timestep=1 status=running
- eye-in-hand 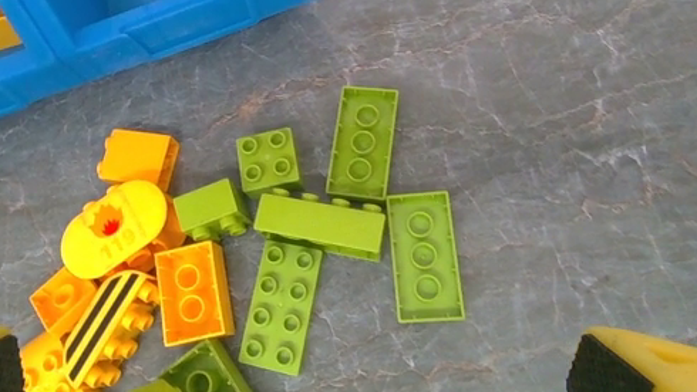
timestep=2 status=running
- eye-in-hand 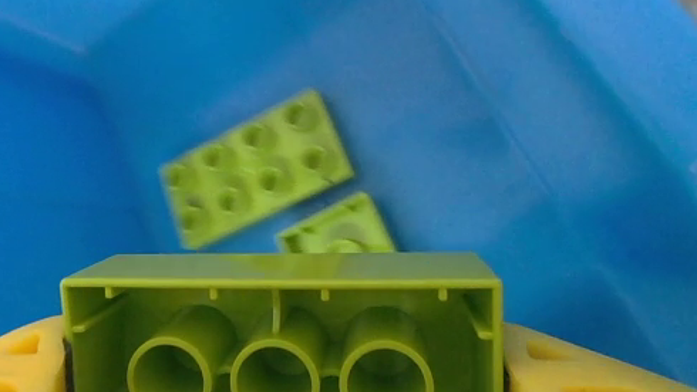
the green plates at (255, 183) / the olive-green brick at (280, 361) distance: 0.098 m.
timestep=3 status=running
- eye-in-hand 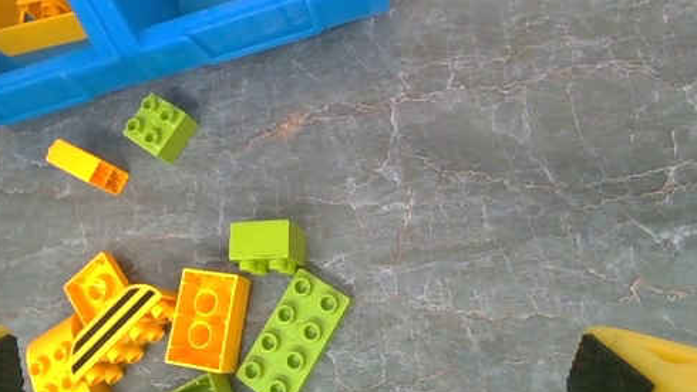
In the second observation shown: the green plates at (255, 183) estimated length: 0.065 m.
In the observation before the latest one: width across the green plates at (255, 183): 0.031 m.
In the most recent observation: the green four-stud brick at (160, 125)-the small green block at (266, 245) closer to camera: The small green block.
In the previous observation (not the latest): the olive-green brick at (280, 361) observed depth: 0.086 m.
